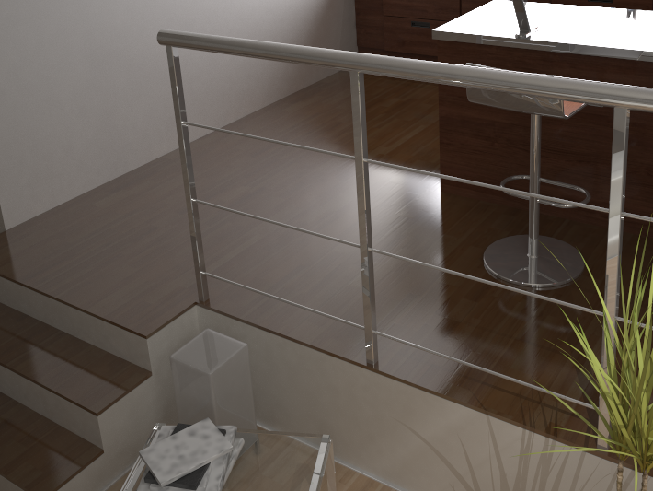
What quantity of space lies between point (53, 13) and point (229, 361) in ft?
6.37

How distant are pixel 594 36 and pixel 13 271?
8.52 feet

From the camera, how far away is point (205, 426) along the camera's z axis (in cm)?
247

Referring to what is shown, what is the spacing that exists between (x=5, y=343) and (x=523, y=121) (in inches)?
89.9

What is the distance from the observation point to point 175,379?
2846 mm

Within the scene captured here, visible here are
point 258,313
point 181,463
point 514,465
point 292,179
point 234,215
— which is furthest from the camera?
point 292,179

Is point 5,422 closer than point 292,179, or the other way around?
point 5,422

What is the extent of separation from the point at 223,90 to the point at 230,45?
2290mm

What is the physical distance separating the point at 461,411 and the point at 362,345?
42cm

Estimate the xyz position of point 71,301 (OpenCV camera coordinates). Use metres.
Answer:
(-0.98, 0.21, 3.21)

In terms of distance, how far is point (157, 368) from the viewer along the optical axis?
3.07 metres

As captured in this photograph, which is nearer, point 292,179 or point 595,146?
point 595,146

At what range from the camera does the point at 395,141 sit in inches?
175

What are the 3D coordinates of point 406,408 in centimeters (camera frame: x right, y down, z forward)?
(26, 51, 272)

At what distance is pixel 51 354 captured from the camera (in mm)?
3181

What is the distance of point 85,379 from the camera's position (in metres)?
3.03

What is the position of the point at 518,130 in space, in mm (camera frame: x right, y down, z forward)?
(833, -495, 3461)

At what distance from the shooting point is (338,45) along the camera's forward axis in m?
5.62

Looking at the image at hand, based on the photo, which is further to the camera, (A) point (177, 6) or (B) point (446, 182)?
(A) point (177, 6)

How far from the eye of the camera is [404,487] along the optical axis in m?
2.89

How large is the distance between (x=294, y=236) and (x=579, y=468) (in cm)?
157

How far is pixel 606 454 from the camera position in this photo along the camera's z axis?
7.66ft

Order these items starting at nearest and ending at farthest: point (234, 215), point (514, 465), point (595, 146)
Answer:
1. point (514, 465)
2. point (595, 146)
3. point (234, 215)
